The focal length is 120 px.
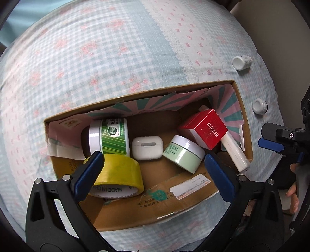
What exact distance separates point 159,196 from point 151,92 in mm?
164

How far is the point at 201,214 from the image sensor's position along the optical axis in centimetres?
22.8

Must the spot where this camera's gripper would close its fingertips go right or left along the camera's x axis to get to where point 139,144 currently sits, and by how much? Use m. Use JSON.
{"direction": "left", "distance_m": 0.028}

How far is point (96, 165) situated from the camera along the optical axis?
0.090 meters

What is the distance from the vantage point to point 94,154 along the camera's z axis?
9.7 centimetres

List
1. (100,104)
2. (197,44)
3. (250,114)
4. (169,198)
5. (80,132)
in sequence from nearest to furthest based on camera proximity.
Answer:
(100,104)
(169,198)
(80,132)
(197,44)
(250,114)

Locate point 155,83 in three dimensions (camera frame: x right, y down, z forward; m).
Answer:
(0.001, -0.075, 0.247)

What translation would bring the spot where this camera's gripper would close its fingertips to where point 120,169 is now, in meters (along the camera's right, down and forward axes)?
(-0.044, 0.030, 0.008)

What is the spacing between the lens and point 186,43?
27.8 cm

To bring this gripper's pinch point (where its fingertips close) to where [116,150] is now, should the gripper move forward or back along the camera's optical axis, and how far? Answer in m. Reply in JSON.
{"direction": "forward", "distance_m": 0.021}

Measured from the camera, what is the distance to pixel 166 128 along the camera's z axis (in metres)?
0.237

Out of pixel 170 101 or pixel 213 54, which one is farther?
pixel 213 54

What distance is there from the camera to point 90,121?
0.559 feet

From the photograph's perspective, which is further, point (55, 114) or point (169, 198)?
point (55, 114)

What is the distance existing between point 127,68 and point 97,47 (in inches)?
3.98

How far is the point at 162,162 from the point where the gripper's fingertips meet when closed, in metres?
0.112

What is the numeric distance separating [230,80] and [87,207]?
0.319 meters

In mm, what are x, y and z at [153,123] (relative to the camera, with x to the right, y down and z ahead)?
(-3, 10, 232)

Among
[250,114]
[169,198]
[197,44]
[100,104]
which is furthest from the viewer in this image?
[250,114]

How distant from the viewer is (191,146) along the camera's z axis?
18.1 cm

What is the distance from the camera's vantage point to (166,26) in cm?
27.3

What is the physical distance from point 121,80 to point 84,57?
11.7 centimetres

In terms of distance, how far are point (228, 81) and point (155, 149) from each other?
0.184 m

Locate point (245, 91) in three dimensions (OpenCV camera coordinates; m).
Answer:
(0.313, -0.094, 0.316)

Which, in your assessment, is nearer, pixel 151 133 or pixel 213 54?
pixel 151 133

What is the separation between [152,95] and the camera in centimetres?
14.9

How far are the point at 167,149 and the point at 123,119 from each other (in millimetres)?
88
